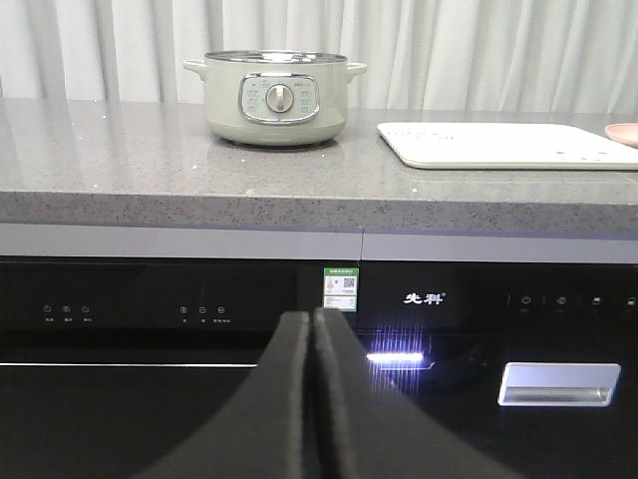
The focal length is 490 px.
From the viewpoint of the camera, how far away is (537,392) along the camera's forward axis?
2.342 ft

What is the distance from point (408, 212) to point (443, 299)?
143mm

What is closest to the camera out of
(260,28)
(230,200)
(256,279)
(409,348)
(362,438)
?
(362,438)

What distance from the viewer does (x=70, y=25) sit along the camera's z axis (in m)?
1.119

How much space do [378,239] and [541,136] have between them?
18.31 inches

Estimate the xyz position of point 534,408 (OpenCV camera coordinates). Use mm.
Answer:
(331, 275, 724)

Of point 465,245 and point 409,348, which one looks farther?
point 409,348

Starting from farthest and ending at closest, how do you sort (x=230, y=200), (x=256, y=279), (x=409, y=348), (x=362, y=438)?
1. (x=409, y=348)
2. (x=256, y=279)
3. (x=230, y=200)
4. (x=362, y=438)

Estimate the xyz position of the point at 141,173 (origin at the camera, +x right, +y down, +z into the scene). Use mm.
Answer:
(-220, -61, 663)

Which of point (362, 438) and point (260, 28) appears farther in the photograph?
point (260, 28)

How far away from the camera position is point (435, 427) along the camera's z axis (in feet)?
0.233

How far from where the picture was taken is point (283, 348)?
0.314 ft

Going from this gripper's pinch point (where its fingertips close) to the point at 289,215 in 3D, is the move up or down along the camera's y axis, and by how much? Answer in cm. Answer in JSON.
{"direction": "up", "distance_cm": 3.5}

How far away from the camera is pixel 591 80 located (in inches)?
46.25

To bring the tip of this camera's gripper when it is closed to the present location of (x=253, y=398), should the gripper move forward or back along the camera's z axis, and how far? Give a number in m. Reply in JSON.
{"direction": "back", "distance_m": 0.041}

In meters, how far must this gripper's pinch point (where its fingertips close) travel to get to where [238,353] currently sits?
0.579

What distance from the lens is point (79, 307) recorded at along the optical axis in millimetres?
646

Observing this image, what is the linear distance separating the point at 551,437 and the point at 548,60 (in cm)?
83.1

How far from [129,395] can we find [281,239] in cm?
31.3

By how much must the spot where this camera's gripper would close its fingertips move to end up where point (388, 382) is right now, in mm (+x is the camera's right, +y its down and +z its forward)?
(14, -2, -35)

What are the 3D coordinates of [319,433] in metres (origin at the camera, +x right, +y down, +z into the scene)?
(0.003, 0.046, 0.108)

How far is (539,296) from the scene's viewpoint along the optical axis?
65.3 centimetres

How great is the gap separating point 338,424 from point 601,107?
1.352m

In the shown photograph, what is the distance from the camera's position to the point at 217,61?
75.0 centimetres

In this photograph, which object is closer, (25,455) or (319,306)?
(319,306)

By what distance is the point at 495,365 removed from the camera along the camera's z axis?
0.695 m

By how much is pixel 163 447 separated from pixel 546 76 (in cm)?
111.1
